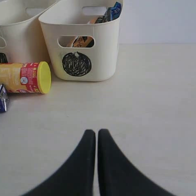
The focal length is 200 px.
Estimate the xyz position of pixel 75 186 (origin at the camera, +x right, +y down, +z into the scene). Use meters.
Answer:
(-0.007, 0.028, 0.064)

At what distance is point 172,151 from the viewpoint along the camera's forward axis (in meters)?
0.319

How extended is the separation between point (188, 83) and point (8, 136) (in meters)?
0.392

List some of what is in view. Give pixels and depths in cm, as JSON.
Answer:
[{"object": "circle-marked bin", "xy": [92, 61], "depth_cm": 44.4}, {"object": "yellow chip tube", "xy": [10, 78], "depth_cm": 42.1}]

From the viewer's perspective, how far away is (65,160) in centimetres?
31.8

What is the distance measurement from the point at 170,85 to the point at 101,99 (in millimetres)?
164

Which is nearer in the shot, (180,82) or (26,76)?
(26,76)

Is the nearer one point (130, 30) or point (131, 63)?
point (131, 63)

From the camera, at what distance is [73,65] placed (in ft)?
1.501

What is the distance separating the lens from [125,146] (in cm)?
33.1

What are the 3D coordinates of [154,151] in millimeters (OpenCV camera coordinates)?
(89, 84, 321)

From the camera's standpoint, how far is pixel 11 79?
421mm

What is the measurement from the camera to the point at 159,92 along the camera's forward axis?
44.2cm

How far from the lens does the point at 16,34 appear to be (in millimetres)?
426

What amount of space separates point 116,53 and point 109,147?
405mm

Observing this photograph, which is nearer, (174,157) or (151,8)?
(174,157)

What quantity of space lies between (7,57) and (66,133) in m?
0.237

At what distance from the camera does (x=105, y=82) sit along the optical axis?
1.587 feet
